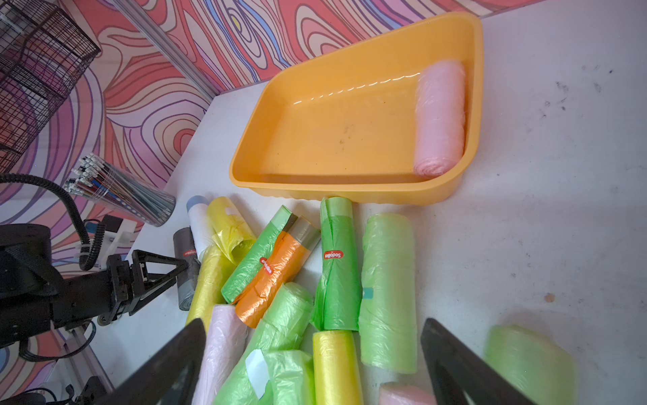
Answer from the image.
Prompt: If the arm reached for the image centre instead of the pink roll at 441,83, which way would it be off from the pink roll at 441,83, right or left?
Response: Left.

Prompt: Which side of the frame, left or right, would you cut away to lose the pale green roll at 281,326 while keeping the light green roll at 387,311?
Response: Left.

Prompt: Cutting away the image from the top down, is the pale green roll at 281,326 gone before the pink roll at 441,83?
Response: No.

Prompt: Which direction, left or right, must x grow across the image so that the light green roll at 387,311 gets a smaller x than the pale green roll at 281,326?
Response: Left.

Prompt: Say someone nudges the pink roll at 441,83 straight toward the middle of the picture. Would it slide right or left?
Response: Left.

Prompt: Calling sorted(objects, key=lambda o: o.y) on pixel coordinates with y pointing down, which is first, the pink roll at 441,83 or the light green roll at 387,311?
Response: The pink roll.

